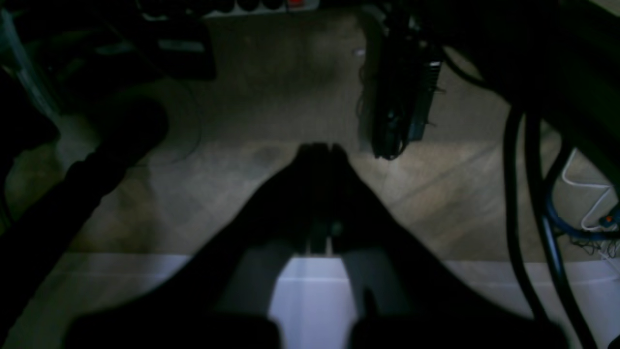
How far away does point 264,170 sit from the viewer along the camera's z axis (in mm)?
804

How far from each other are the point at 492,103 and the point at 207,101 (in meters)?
0.716

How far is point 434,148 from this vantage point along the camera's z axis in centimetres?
73.9

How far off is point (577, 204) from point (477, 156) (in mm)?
486

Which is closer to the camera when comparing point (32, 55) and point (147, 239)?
point (32, 55)

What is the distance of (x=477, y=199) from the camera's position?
86.6 centimetres

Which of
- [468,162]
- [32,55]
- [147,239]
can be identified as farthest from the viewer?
[147,239]

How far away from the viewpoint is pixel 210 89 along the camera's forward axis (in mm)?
645

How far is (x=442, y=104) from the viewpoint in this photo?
0.657m

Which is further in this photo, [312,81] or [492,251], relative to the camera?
[492,251]

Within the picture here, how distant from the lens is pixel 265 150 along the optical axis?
758mm

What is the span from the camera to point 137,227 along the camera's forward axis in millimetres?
1005

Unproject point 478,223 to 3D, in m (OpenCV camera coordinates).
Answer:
(0.583, 0.166, 0.937)

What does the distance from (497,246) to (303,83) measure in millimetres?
972

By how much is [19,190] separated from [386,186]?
4.144ft

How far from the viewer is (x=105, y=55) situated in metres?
0.558

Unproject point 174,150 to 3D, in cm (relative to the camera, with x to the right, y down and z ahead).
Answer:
(-41.2, -7.9, 76.7)

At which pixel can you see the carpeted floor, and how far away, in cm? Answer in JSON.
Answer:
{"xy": [272, 88], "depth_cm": 63.8}
